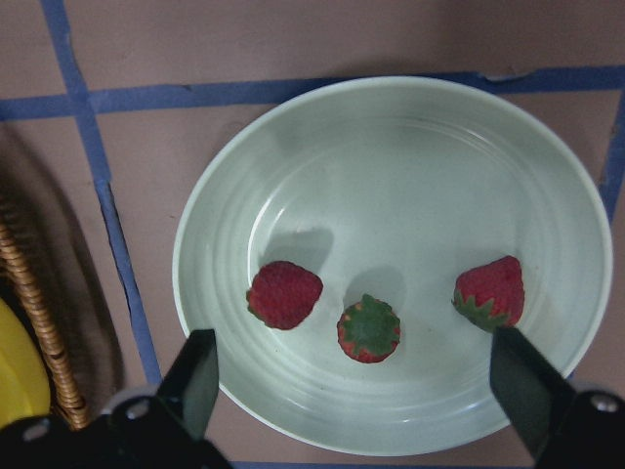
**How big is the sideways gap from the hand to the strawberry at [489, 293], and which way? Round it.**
For the strawberry at [489, 293]: 6 centimetres right.

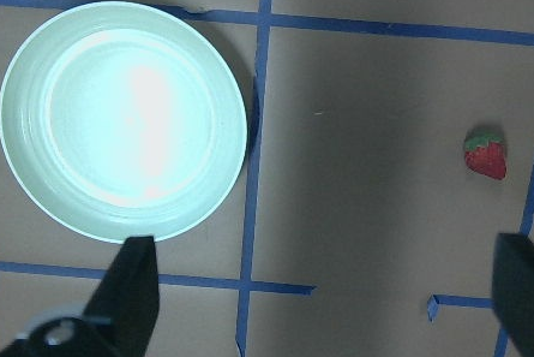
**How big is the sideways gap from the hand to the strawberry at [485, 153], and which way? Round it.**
For the strawberry at [485, 153]: 14 centimetres right.

